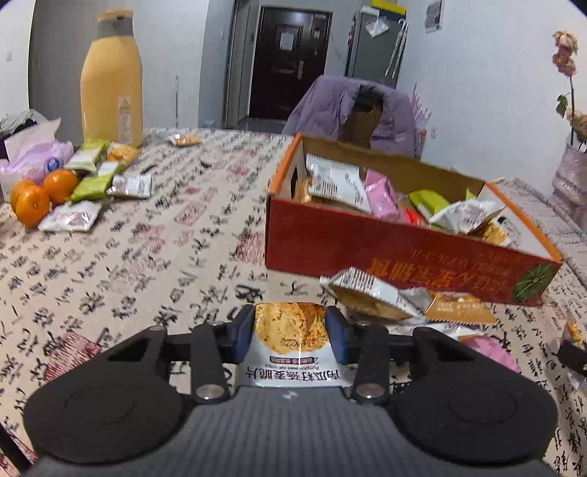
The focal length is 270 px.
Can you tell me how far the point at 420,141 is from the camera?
1.83 meters

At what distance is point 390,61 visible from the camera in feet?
7.60

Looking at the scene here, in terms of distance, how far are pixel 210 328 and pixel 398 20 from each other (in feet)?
10.85

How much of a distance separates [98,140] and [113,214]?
0.24m

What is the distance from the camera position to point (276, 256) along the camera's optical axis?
22.7 cm

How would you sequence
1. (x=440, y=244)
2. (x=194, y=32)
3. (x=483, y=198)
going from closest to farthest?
(x=440, y=244) → (x=483, y=198) → (x=194, y=32)

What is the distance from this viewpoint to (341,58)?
12.101 ft

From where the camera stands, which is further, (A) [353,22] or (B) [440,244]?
(A) [353,22]

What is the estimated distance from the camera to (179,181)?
35.9 cm

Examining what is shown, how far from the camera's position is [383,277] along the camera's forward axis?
225 millimetres

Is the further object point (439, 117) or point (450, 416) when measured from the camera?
point (439, 117)

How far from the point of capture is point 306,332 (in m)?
0.13

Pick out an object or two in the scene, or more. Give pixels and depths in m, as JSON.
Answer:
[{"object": "tall yellow bottle", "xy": [112, 80], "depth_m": 0.356}, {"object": "red snack box", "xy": [367, 249], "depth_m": 0.209}, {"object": "calligraphy tablecloth", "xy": [146, 264], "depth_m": 0.219}, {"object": "pumpkin-seed oat crisp packet", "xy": [291, 343], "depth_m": 0.121}]

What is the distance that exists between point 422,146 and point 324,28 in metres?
3.19

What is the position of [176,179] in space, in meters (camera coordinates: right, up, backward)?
(-0.165, 0.093, -0.364)

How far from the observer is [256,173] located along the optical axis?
0.41 metres

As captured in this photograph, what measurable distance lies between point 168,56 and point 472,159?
267.5 cm

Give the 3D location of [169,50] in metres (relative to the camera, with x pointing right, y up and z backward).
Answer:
(-1.176, 1.866, -1.959)
